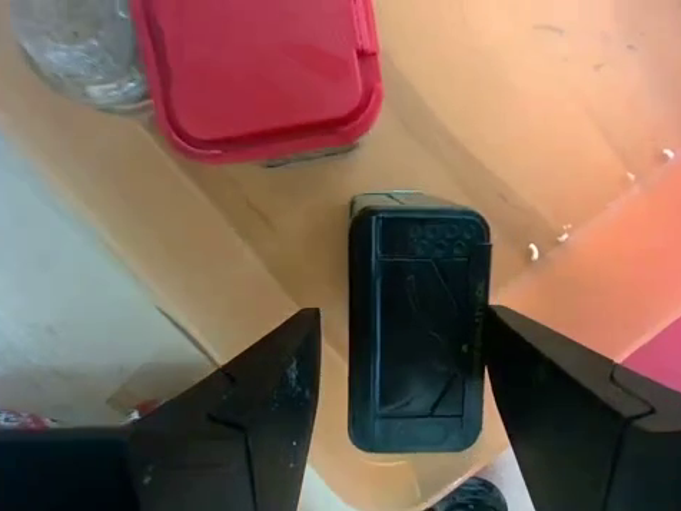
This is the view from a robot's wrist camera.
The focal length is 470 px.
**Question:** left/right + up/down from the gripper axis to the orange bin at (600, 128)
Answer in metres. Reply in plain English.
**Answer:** Aligning the claw with the orange bin at (600, 128) in the tool frame takes 0.079 m to the right and 0.037 m up.

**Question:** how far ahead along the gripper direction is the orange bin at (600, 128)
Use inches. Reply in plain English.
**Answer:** Measured along the approach axis, the fingertips are short of the orange bin at (600, 128) by 3.6 in.

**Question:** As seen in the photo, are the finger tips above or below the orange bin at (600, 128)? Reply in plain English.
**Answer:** In the photo, the finger tips are below the orange bin at (600, 128).

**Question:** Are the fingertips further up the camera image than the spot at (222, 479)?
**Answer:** Yes.

